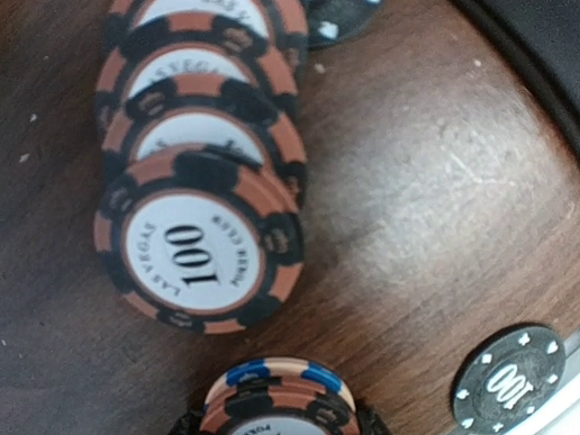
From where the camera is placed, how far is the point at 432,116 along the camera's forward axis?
0.074 metres

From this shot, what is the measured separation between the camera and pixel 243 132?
6.3 cm

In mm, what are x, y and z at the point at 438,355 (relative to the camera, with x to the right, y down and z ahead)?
(38, 35, 87)

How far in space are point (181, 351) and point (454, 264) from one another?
0.068 m

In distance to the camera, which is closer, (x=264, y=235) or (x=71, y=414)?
(x=264, y=235)

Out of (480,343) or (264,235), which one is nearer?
(264,235)

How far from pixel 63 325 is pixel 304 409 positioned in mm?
64

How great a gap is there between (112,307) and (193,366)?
25 mm

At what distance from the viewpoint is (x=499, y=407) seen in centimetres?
8.9

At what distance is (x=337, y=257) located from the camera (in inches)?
3.17

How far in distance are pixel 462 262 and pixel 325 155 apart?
0.132 feet

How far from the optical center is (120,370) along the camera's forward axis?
0.283 ft

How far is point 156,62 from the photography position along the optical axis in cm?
6.1

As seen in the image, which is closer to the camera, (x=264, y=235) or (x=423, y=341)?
(x=264, y=235)

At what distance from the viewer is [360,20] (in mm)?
68

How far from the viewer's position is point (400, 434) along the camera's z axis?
9.2 centimetres

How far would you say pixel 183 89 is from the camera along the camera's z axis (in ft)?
0.198

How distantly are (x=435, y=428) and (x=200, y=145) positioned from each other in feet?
0.321

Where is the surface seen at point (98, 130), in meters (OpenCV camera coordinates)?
(-0.038, -0.018, 0.068)

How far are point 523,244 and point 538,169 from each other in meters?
0.019

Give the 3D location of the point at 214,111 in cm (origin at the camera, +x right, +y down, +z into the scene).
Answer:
(-1.3, -1.8, 6.2)
